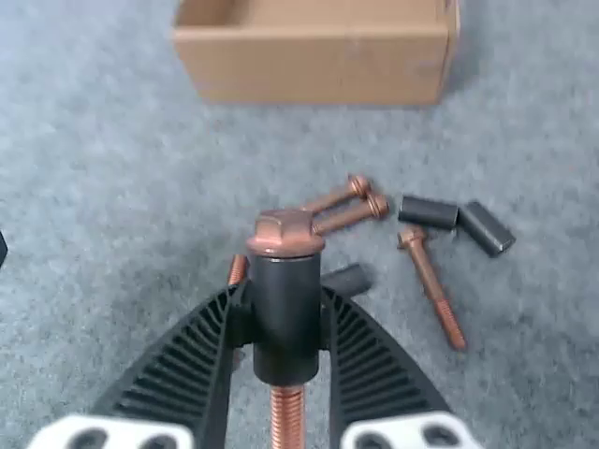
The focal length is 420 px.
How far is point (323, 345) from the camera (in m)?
0.12
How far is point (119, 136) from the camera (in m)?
0.34
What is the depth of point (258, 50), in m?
0.28
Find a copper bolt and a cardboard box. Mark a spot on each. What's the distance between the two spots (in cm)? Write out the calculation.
Copper bolt: pixel (413, 238), depth ≈ 25.3 cm
Cardboard box: pixel (358, 51), depth ≈ 27.1 cm
Offset in the image plane ≈ 12.3 cm
Depth offset = 27.1 - 25.3 = 1.8 cm
Distance = sqrt(offset in the image plane^2 + depth offset^2) = sqrt(12.3^2 + 1.8^2) = 12.4 cm
